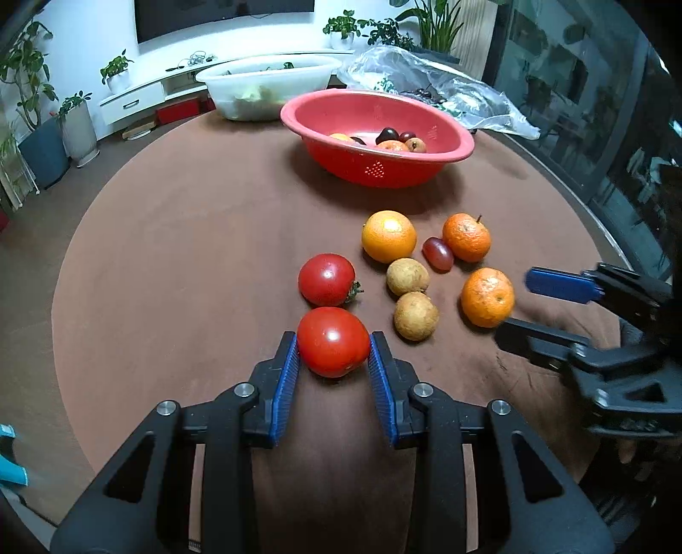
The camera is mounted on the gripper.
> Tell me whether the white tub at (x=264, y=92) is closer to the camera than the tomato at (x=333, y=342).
no
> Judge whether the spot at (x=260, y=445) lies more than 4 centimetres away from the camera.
yes
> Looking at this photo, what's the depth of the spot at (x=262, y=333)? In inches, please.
about 5.8 inches
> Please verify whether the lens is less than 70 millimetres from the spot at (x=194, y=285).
no
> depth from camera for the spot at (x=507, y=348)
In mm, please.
about 110 millimetres
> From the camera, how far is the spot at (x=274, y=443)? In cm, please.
about 6.5 centimetres
